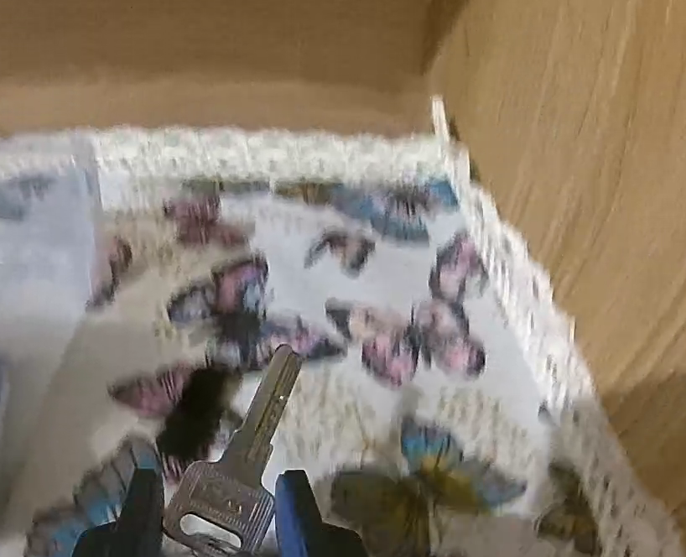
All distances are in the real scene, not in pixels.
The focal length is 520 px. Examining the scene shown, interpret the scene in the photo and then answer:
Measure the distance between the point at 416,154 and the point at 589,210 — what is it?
16.3cm

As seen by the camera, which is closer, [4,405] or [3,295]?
[4,405]

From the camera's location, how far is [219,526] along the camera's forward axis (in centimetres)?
9.9

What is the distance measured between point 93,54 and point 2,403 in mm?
290

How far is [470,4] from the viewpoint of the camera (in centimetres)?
29.9

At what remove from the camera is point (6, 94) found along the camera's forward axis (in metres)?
0.34

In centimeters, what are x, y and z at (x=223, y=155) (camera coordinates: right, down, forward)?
(-7.5, -8.2, 32.9)

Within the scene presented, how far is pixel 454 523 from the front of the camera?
0.566 ft

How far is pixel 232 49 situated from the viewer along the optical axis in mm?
365

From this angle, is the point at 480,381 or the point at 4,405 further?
the point at 480,381

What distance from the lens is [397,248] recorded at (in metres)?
0.30

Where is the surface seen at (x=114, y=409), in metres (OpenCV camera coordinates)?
(-0.090, 0.051, 0.185)

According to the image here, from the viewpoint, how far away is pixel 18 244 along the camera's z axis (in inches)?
9.89

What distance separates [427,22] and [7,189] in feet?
1.08

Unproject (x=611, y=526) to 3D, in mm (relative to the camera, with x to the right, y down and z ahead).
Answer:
(108, 85, 162)

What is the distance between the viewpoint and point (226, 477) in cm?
10.8

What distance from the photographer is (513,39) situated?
25.4 cm

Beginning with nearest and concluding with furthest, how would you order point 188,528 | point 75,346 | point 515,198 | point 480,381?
point 188,528 < point 75,346 < point 480,381 < point 515,198

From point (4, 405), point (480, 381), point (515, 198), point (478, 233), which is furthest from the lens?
point (478, 233)

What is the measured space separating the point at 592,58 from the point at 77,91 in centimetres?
36.0

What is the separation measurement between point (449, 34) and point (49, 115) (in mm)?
315

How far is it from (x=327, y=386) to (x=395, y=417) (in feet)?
0.10

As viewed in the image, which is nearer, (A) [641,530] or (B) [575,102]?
(A) [641,530]
